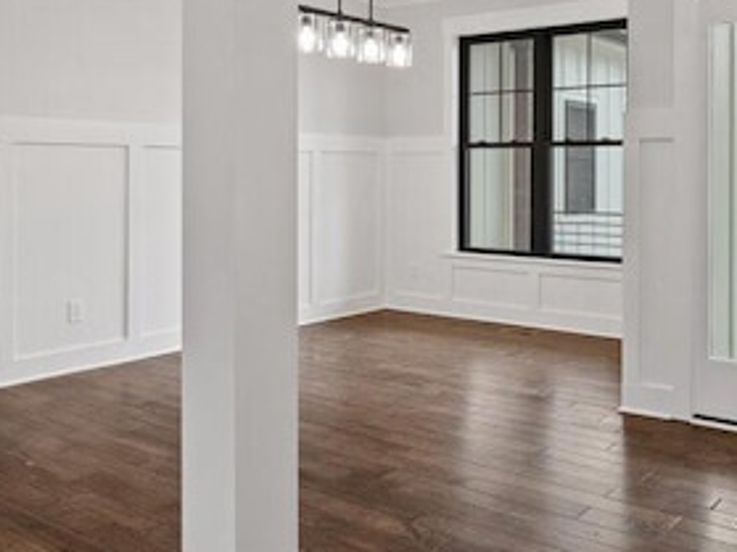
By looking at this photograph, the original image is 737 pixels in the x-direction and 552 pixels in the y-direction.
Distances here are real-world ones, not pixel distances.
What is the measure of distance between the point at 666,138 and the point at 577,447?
1523 millimetres

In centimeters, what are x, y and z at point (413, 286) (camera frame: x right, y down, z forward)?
(42, 7, 722)

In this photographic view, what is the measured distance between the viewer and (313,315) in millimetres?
6782

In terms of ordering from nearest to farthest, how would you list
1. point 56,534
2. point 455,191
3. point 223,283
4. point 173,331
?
1. point 223,283
2. point 56,534
3. point 173,331
4. point 455,191

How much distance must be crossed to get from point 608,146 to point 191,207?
479 centimetres

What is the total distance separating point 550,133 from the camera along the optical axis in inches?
255

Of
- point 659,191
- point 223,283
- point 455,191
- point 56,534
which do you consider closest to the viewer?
point 223,283

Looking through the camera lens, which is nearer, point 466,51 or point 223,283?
point 223,283

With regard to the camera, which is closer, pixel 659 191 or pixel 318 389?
pixel 659 191

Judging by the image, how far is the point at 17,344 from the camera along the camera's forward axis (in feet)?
16.7

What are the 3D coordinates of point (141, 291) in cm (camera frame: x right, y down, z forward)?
(-142, 7, 562)

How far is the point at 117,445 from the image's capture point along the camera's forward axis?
392 cm

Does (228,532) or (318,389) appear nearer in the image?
(228,532)

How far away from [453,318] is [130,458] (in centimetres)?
359

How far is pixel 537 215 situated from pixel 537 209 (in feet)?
0.14

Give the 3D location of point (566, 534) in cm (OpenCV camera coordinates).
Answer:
(67, 85, 274)

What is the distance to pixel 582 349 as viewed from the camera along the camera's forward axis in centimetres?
558

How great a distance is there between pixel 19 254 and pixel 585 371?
11.0 ft

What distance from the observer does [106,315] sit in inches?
216

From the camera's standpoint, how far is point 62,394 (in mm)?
4801

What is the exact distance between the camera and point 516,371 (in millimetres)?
5039

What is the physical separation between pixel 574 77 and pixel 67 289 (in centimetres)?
393

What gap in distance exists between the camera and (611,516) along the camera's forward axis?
2.85 meters
